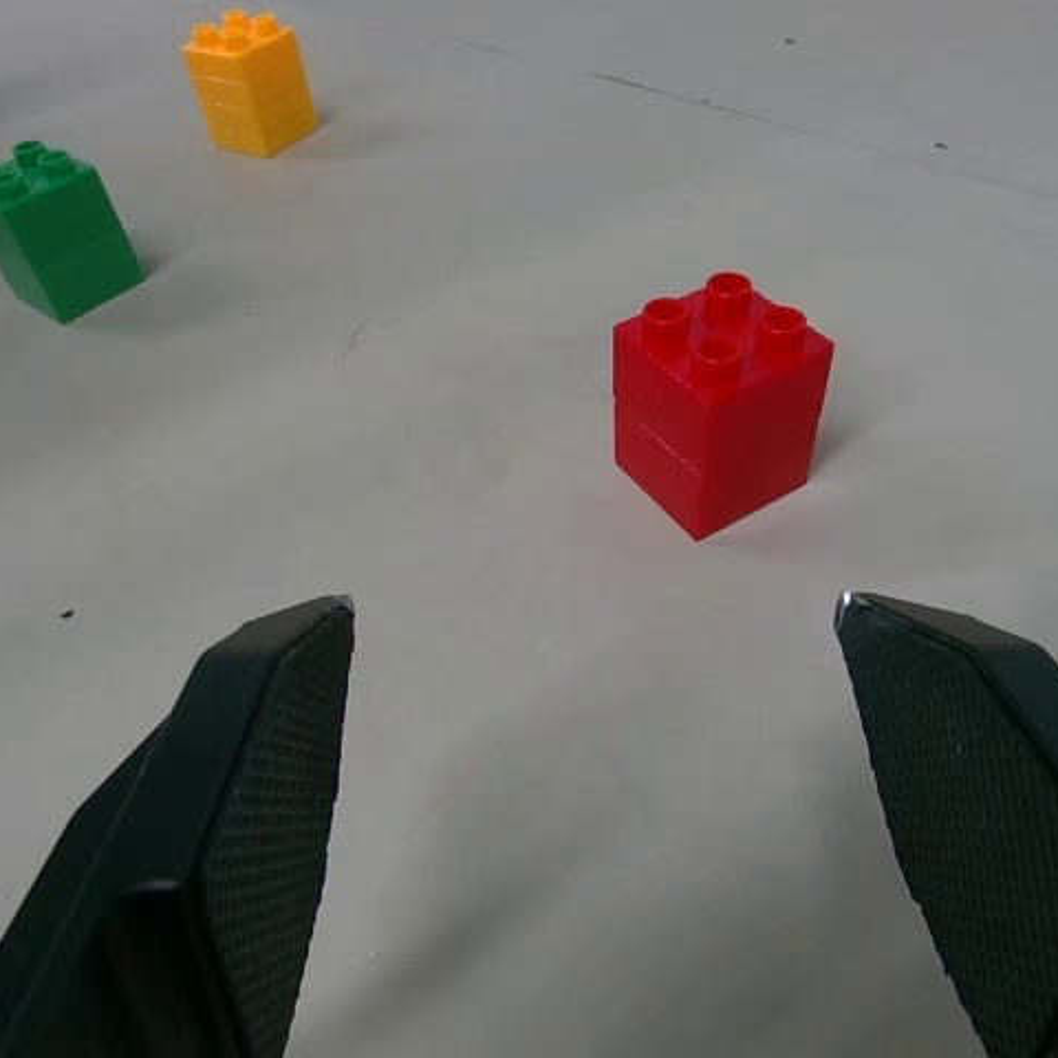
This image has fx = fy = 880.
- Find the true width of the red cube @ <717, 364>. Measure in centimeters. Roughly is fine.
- 5 centimeters
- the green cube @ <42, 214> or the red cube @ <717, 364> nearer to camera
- the red cube
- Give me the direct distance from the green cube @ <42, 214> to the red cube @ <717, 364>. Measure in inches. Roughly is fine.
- 8 inches
